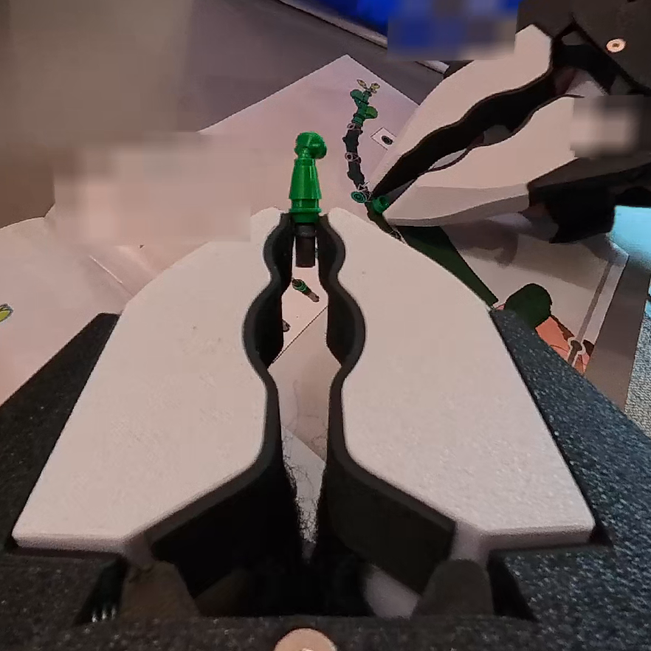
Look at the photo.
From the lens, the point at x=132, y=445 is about 76 millimeters away.
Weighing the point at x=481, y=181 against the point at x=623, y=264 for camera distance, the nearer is the point at x=481, y=181.
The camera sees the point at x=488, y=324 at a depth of 94 millimeters.
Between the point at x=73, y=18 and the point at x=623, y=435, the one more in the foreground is the point at x=623, y=435.
